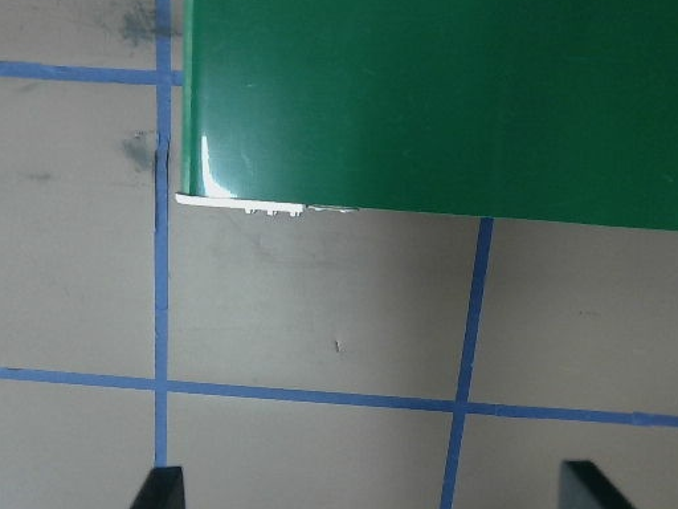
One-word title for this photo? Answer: Grid
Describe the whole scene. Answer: A pale, slightly smudged surface is marked with blue lines that cross each other. A large, flat green object with a shiny surface and a worn, whitish edge covers much of the upper part. Two dark gripper tips show at the bottom of the view.
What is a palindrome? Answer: A palindrome is a word or phrase that reads the same forwards and backwards, such as "level".
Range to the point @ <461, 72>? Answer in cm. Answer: Approximately 36.2 centimeters.
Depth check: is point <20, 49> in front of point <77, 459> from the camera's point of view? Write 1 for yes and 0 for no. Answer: 1
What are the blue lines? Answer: They look like strips of blue tape stuck to the surface.
